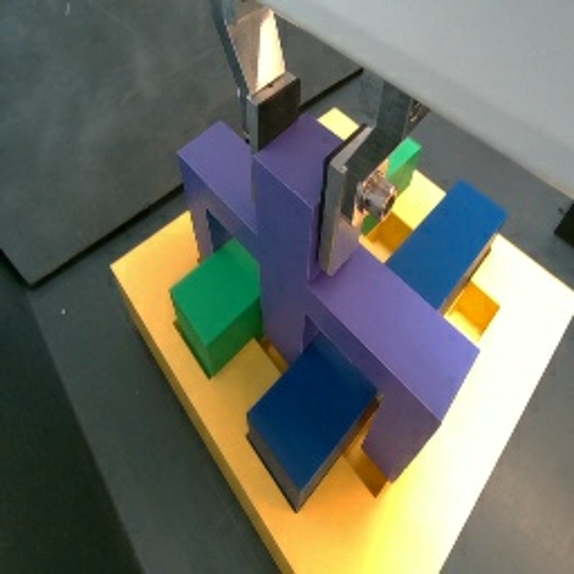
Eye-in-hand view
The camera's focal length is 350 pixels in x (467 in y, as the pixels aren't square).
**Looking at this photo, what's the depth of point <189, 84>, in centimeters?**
34.9 cm

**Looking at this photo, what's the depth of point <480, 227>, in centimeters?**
22.8 cm

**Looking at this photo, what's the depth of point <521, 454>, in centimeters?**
23.9 cm

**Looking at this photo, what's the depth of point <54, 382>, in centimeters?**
24.9 cm

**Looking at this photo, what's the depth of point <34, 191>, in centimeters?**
28.7 cm

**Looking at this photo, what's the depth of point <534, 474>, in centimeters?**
23.3 cm

